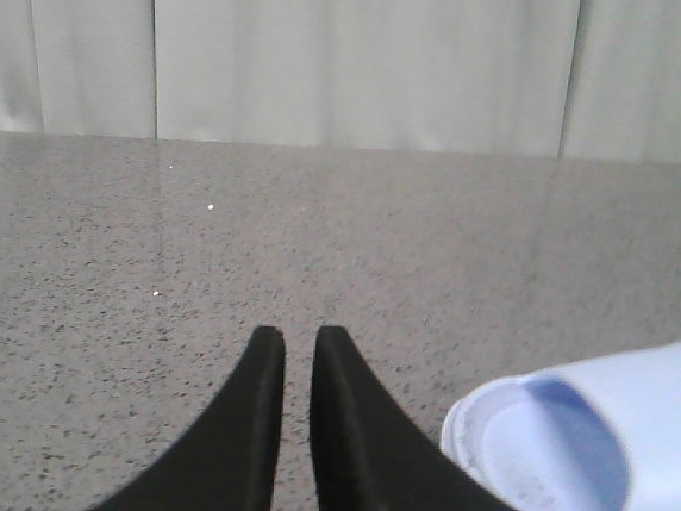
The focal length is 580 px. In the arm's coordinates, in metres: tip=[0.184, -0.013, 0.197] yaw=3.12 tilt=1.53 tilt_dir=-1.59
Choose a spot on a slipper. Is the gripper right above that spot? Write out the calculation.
Slipper: pixel (581, 436)
Spot straight below the gripper: below the picture
Error right in the picture ≈ 0.105 m
Error up in the picture ≈ 0.066 m
Picture right, in the arm's axes = (cos(yaw), sin(yaw)) = (cos(3.12), sin(3.12)) = (-1.000, 0.022)
Picture up, in the arm's axes = (-sin(yaw), cos(yaw)) = (-0.022, -1.000)
Move = error right × picture right + error up × picture up = 0.105 × (-1.000, 0.022) + 0.066 × (-0.022, -1.000) = (-0.106, -0.064) m
New position = tip + move = (0.184, -0.013) + (-0.106, -0.064) = (0.078, -0.077) m
Length of the move = √((-0.106)² + (-0.064)²) = 0.124 m
Lined up (within 0.02 m)? 0.124 ≥ 0.02, so no
